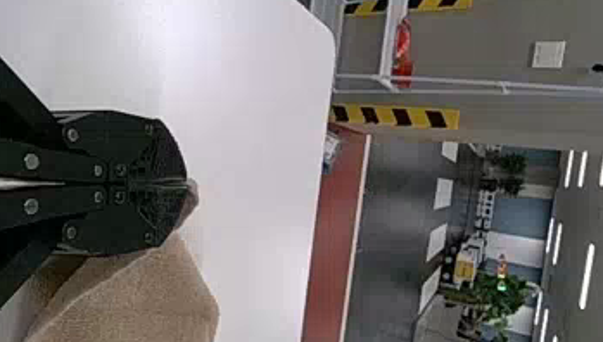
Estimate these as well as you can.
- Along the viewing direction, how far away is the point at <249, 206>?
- about 45.5 cm
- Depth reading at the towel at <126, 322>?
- about 28.1 cm
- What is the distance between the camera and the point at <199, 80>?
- about 36.5 cm
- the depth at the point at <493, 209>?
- about 1269.4 cm
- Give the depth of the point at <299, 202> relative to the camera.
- about 56.2 cm
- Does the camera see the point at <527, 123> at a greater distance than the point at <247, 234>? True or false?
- true
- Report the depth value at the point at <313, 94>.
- about 55.8 cm
